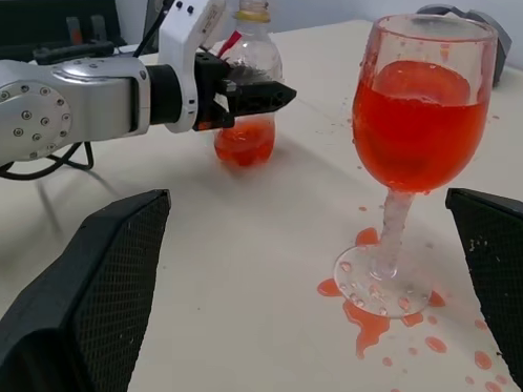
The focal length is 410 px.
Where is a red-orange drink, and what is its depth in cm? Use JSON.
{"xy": [416, 128], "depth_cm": 19.3}
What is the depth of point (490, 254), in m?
0.09
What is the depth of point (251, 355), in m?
0.24
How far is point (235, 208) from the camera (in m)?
0.35
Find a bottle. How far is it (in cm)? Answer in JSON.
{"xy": [246, 144], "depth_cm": 38.8}
